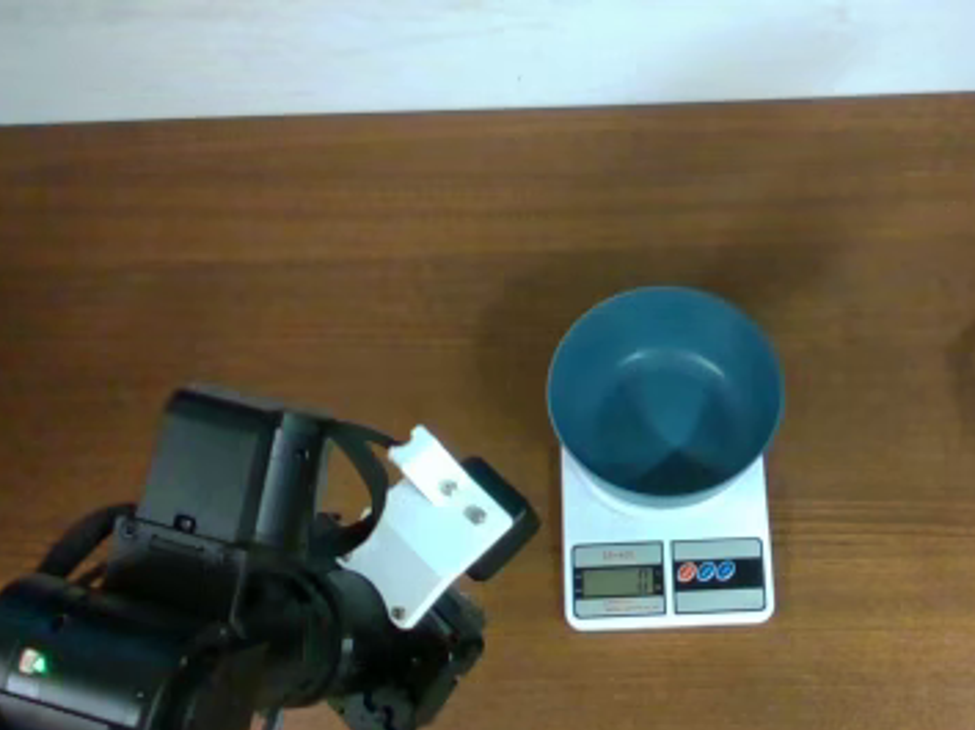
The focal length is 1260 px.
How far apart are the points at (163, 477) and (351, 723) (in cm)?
16.2
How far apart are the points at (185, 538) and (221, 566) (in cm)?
1.7
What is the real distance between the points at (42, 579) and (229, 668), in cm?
6.8
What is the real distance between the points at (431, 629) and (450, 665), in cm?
1.8
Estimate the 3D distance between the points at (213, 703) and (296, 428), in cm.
10.9
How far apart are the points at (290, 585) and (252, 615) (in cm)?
4.3
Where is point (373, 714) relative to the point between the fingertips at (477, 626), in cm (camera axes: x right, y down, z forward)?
-3.5, 2.9, -9.5
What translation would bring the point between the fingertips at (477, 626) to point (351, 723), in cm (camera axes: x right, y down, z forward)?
-4.6, 3.4, -8.9
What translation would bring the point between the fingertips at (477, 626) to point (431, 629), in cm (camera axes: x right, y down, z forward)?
-0.7, -1.0, -10.8
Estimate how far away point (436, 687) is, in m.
0.546
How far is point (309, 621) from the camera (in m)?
0.509
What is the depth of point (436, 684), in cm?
54.4
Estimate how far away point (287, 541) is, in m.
0.482
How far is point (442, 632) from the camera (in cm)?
54.9
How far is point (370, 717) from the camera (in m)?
0.561
